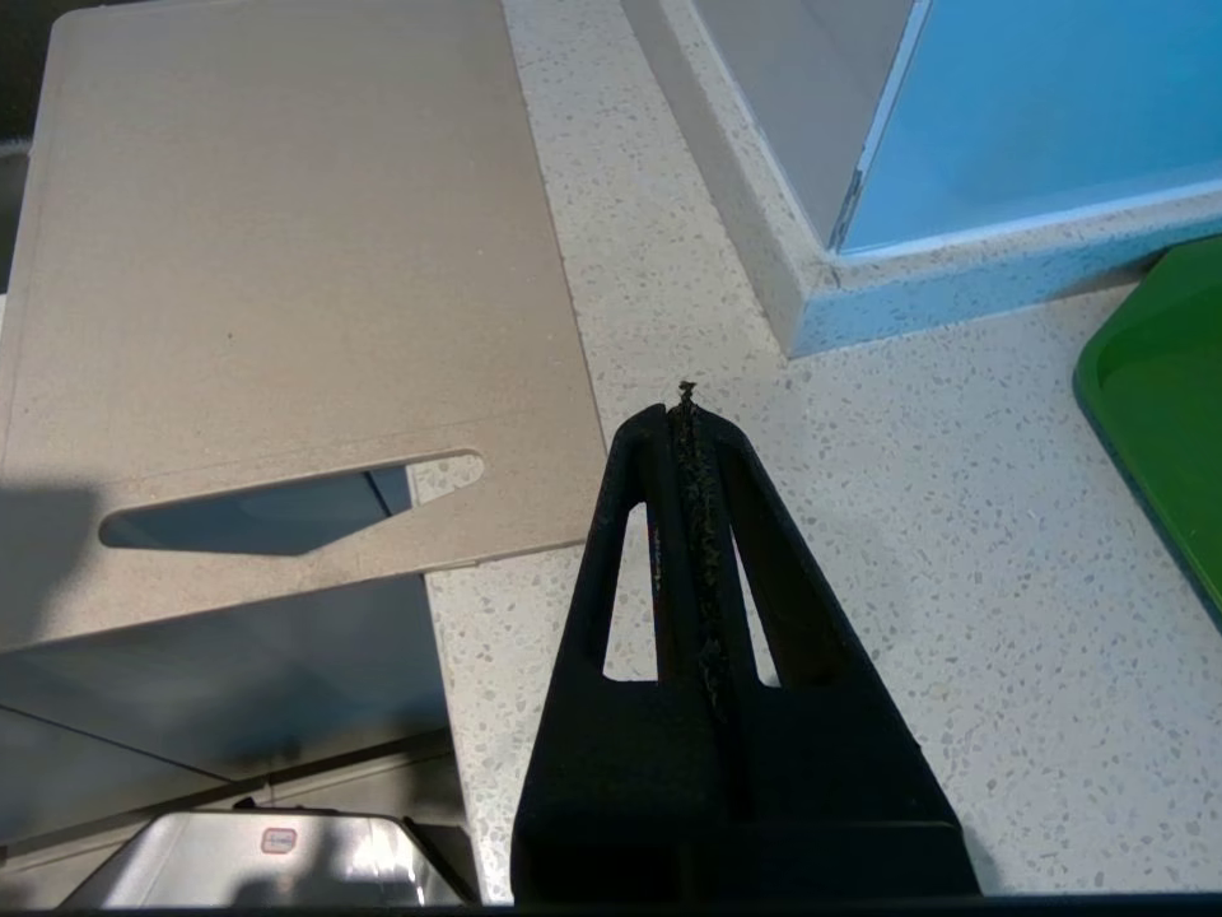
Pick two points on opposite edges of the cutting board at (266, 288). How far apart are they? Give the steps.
Actual size: about 25.1 cm
Edges: (2, 338), (553, 235)
Size in the image = sqrt((553 - 2)^2 + (338 - 235)^2) = 561 px
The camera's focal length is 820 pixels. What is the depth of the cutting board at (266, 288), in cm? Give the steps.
Distance from the camera = focal length * actual size / size in the image = 820 * 25.1 / 561 = 36.7 cm
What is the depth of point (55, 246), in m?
0.386
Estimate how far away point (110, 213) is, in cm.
39.6
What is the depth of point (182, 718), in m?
0.742
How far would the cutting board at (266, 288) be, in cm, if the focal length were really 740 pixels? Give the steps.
Distance from the camera = focal length * actual size / size in the image = 740 * 25.1 / 561 = 33.1 cm
